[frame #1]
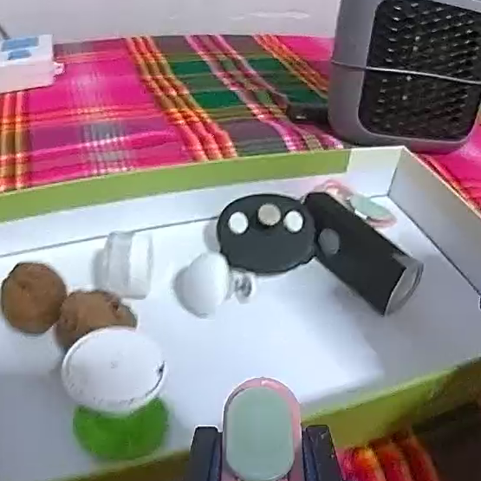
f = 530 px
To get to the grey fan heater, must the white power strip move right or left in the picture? Right
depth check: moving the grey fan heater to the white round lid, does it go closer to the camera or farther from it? Closer
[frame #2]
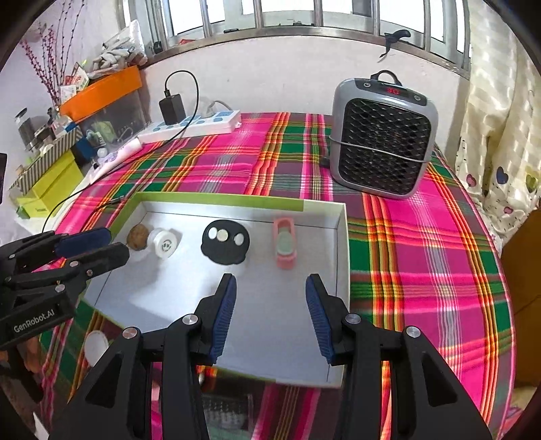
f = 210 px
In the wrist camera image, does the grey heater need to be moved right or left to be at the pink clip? Left
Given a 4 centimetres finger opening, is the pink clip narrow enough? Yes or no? Yes
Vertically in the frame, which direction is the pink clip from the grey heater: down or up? Down
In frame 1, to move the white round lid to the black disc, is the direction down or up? Up
